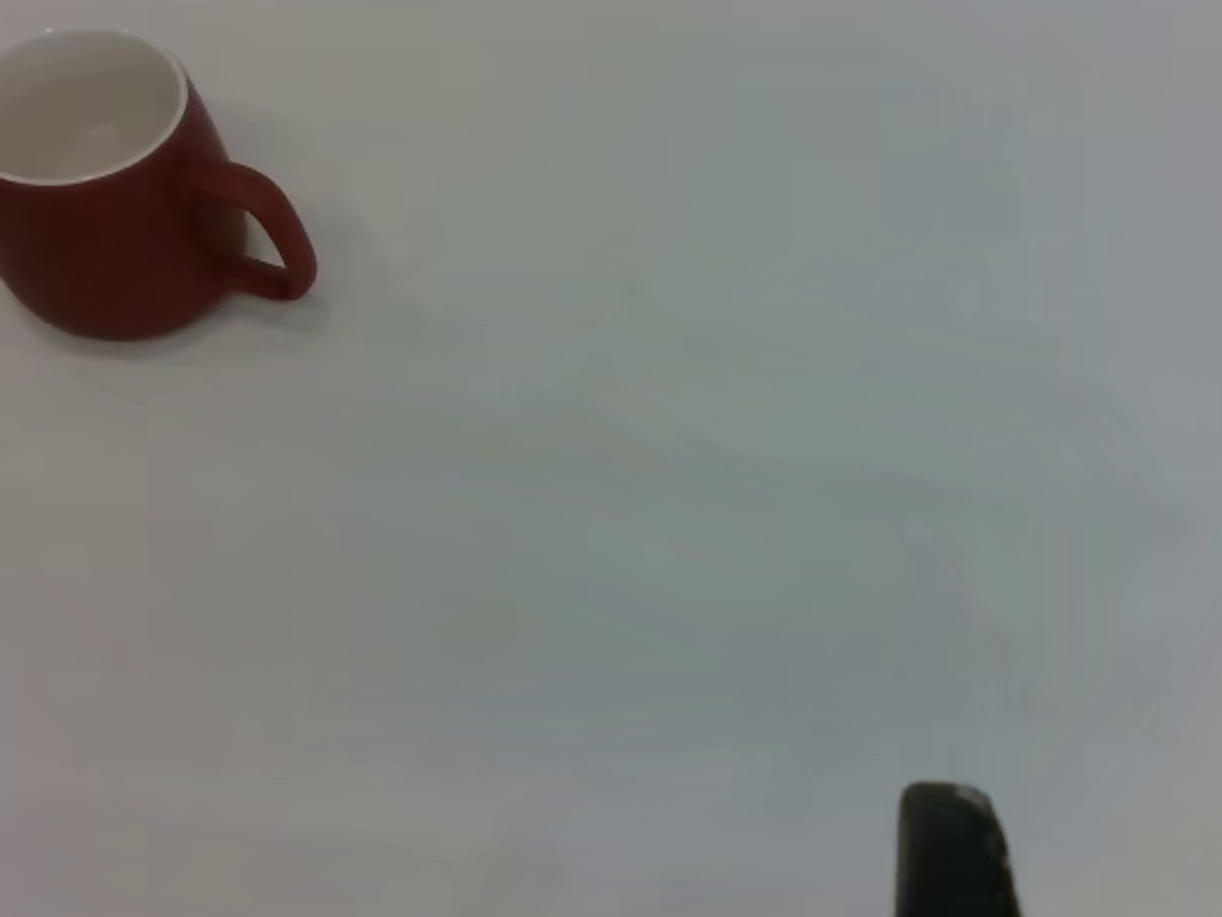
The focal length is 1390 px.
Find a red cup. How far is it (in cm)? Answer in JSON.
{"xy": [124, 202], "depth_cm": 48.9}
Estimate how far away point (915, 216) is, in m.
0.621
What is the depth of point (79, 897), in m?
0.447
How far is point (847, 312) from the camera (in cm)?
59.1
